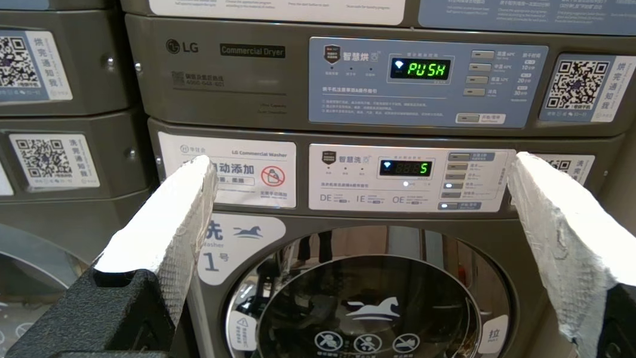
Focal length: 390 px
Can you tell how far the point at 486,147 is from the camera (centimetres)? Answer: 50.5 cm
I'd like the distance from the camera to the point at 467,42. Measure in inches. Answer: 17.2 in
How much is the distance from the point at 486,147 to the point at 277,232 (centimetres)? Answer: 32.0 cm
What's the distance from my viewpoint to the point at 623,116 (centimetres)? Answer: 49.6 cm
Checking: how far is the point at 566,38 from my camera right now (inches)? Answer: 17.1 in
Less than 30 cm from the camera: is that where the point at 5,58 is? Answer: Nope
